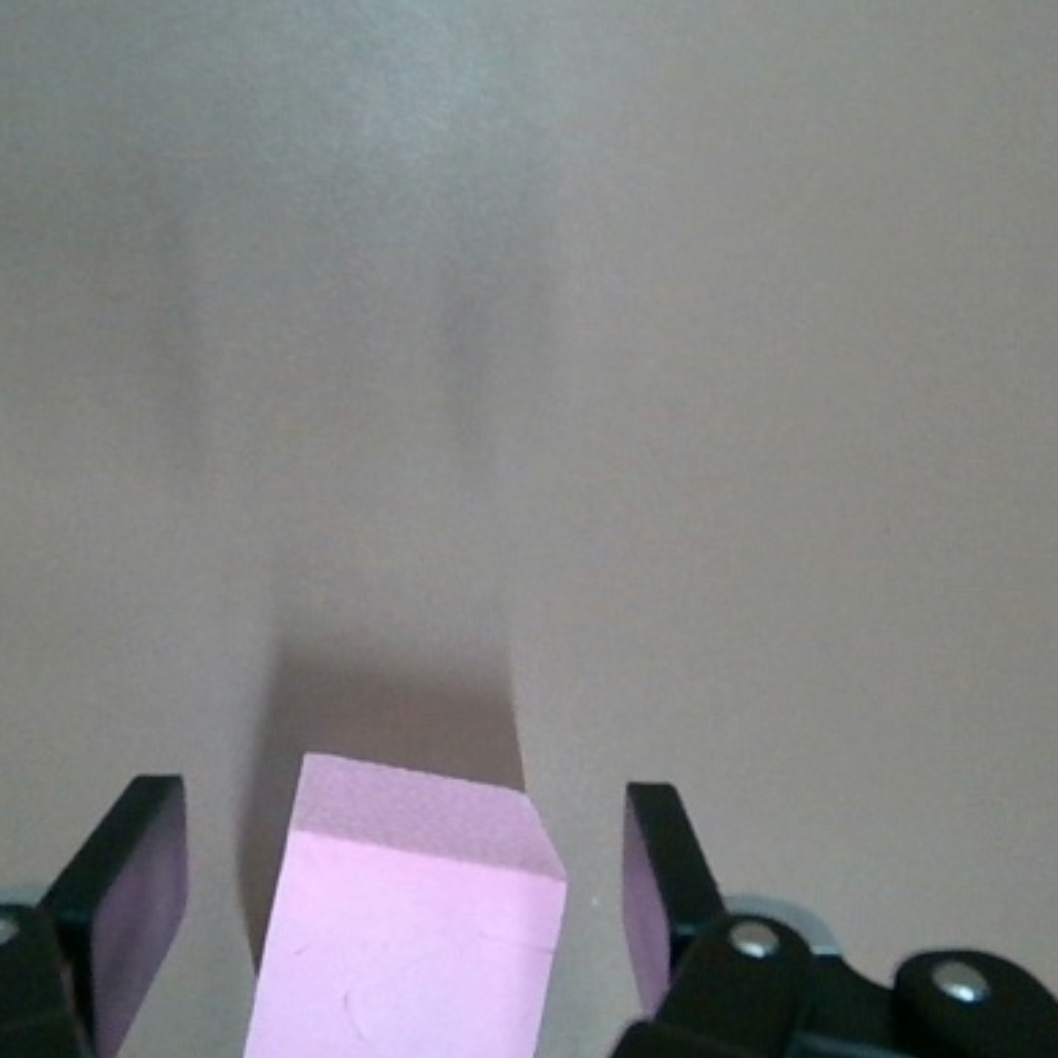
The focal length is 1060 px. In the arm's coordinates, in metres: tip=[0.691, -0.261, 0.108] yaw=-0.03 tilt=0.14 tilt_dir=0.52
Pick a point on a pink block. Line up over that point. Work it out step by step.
Pink block: at (422, 884)
Going straight down, the gripper lands at: (381, 691)
Error right in the image ≈ 0.006 m
Error up in the image ≈ -0.027 m
Image right, in the arm's axes = (cos(yaw), sin(yaw)) = (cos(-0.03), sin(-0.03)) = (1.000, -0.030)
Image up, in the arm's axes = (-sin(yaw), cos(yaw)) = (0.030, 1.000)
Move = error right × image right + error up × image up = 0.006 × (1.000, -0.030) + (-0.027) × (0.030, 1.000) = (0.005, -0.027) m
Goal = tip + move = (0.691, -0.261) + (0.005, -0.027) = (0.696, -0.288) m
Distance to move = √(0.005² + (-0.027)²) = 0.027 m
Lined up before the move (within 0.02 m)? 0.027 ≥ 0.02, so no
